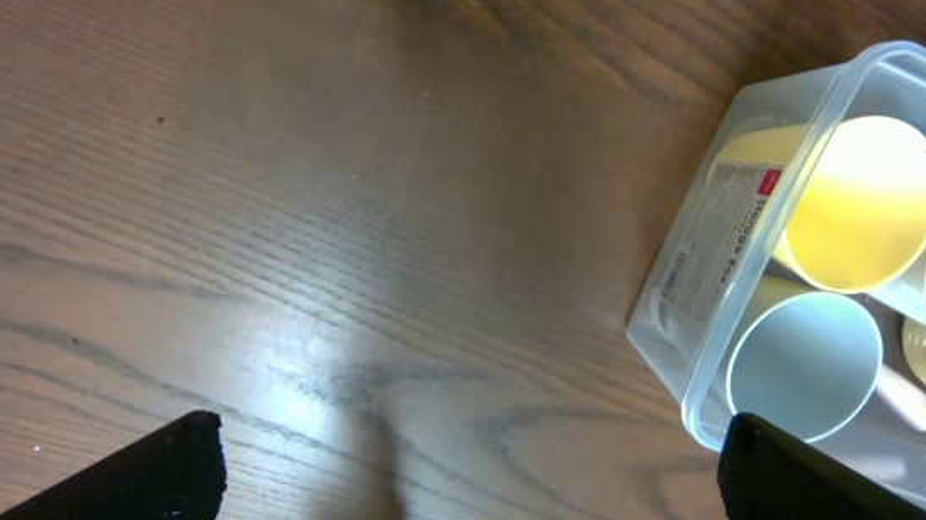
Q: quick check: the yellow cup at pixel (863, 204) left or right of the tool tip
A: right
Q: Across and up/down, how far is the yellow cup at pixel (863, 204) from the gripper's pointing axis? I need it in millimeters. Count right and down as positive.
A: (186, 21)
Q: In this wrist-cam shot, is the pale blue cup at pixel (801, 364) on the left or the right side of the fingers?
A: right
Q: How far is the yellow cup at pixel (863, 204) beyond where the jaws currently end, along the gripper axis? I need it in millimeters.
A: 166
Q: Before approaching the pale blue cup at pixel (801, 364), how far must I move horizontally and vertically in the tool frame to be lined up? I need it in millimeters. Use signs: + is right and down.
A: (174, 106)
